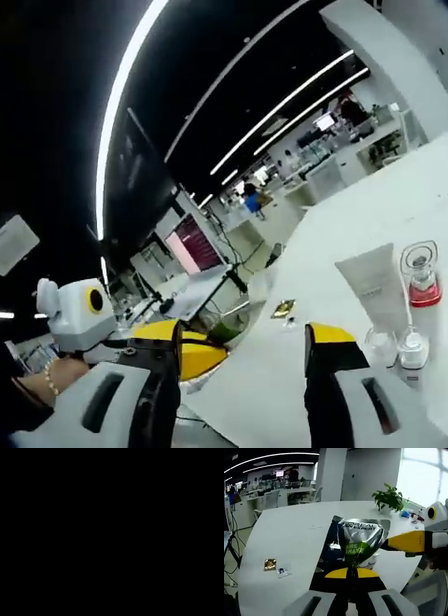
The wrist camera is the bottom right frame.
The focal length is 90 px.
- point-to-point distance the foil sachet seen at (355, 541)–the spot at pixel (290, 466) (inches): 230
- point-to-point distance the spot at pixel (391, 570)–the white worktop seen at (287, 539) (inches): 21
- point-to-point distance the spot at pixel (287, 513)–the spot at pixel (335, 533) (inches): 32
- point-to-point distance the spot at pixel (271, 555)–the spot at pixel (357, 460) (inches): 149
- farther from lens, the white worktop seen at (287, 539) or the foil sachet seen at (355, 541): white worktop
